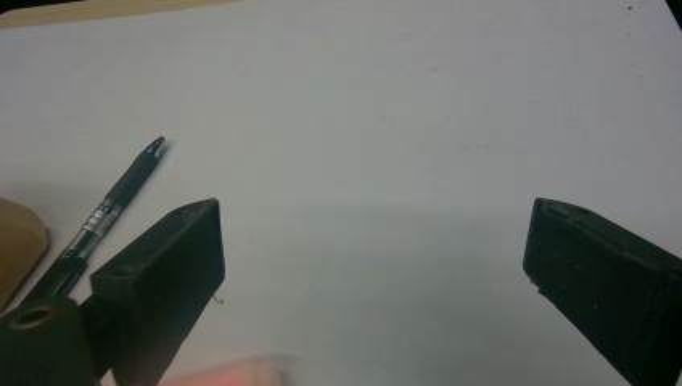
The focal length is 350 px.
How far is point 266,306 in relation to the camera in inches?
6.37

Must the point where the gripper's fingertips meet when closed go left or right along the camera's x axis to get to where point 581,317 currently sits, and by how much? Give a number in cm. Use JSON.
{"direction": "right", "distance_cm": 4.5}

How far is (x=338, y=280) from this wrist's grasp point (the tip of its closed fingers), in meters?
0.061

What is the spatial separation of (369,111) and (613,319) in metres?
0.171

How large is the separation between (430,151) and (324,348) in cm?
11.3

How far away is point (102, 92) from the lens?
30.3 cm

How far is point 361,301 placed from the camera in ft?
0.505

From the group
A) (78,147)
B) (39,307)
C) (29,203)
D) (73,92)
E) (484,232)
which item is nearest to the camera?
(39,307)

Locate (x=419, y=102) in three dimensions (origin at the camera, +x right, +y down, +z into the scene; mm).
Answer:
(48, -55, 214)

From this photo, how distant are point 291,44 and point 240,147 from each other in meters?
0.108

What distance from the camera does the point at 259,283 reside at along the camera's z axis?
169 mm

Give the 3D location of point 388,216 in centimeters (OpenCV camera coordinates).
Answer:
(2.4, 1.2, 17.5)

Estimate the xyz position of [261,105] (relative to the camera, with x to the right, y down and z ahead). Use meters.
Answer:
(-0.055, -0.061, 0.245)

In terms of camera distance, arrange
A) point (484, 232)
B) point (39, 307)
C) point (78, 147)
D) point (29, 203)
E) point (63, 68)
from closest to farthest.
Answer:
point (39, 307) < point (484, 232) < point (29, 203) < point (78, 147) < point (63, 68)

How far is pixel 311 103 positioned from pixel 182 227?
0.170 meters

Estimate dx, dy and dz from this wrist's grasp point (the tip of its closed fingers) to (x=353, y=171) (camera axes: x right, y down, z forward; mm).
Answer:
(-2, -18, 83)

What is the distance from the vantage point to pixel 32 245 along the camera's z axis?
19.9 cm

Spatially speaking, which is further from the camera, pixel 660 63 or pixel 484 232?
pixel 660 63

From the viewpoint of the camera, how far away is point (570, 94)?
193mm

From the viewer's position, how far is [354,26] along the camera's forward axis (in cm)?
27.4

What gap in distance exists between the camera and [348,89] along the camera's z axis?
0.234 m

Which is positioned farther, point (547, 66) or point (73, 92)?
point (73, 92)

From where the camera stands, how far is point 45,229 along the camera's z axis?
0.216 m

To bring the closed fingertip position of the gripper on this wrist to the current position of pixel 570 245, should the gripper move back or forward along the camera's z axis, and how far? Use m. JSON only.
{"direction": "back", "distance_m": 0.035}

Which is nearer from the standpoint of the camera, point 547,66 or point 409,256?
point 409,256

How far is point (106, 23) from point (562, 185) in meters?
0.463

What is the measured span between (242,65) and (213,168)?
10.4 cm
